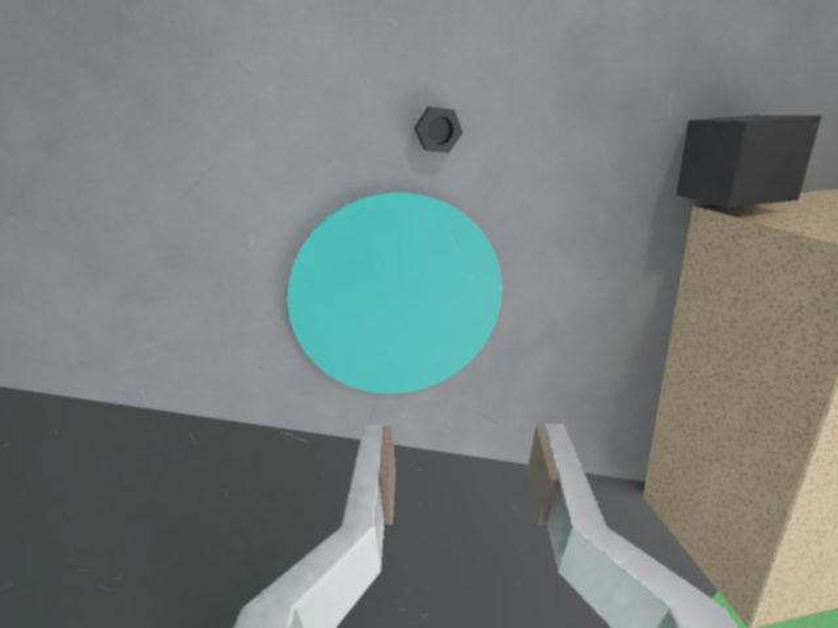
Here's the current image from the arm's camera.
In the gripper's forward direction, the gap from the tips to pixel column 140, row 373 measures 7.1 centimetres.
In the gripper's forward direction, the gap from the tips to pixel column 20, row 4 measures 9.7 centimetres.
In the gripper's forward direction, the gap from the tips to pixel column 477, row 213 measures 10.9 centimetres.
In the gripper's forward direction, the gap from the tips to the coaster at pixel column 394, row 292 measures 9.3 centimetres.
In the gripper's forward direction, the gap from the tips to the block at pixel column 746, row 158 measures 9.9 centimetres.
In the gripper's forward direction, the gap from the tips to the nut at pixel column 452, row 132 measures 10.7 centimetres.
